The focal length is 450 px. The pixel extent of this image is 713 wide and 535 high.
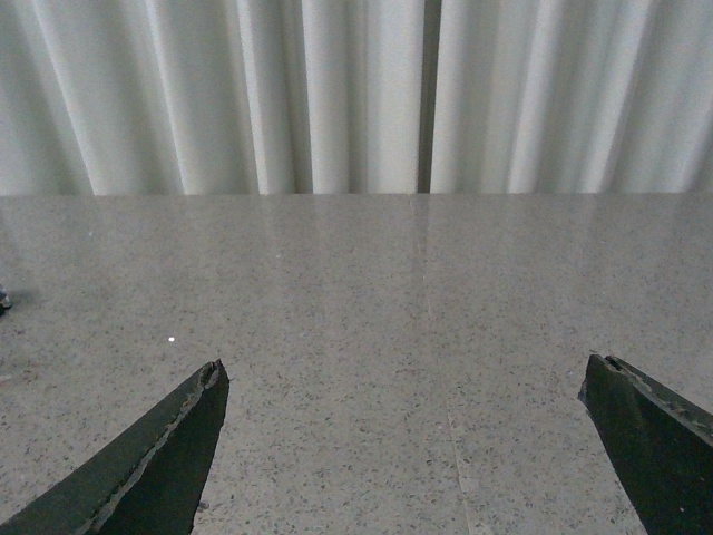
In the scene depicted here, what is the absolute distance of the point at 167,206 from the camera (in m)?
0.620

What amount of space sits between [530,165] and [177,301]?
0.522m

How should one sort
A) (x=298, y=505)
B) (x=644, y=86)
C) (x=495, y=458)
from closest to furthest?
1. (x=298, y=505)
2. (x=495, y=458)
3. (x=644, y=86)

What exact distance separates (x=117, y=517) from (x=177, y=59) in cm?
65.5

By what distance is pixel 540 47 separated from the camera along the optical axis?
0.575m

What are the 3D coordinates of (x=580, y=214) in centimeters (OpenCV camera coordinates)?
(30.0, -7.8, 59.0)

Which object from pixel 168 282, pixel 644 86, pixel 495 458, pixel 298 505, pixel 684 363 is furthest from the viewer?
pixel 644 86

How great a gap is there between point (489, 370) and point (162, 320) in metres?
0.279

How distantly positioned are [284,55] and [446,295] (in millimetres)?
425

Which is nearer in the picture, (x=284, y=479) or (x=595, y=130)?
(x=284, y=479)

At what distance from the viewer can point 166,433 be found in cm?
7.4

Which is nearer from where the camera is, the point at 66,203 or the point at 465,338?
the point at 465,338

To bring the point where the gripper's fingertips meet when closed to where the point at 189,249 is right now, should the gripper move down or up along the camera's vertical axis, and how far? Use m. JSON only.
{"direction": "up", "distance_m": 0.050}

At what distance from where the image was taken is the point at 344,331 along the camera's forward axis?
1.228ft

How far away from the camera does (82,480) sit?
6.4 cm

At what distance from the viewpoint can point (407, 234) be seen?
53.7cm

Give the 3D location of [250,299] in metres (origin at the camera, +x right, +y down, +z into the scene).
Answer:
(-0.101, 0.025, 0.419)

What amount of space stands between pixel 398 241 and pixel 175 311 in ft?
0.837

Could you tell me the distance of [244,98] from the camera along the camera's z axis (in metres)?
0.650

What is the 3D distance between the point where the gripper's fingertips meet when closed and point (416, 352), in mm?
255

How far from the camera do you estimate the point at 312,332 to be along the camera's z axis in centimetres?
37.3

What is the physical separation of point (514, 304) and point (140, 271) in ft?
1.245

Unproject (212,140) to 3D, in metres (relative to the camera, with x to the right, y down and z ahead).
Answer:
(-0.218, -0.199, 0.667)

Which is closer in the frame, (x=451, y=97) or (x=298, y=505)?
(x=298, y=505)

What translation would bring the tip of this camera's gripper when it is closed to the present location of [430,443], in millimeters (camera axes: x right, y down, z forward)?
(38, 84, 176)

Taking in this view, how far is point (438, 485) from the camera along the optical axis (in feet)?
0.822

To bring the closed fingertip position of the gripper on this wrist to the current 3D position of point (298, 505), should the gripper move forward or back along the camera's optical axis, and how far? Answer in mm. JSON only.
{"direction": "forward", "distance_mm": 141}
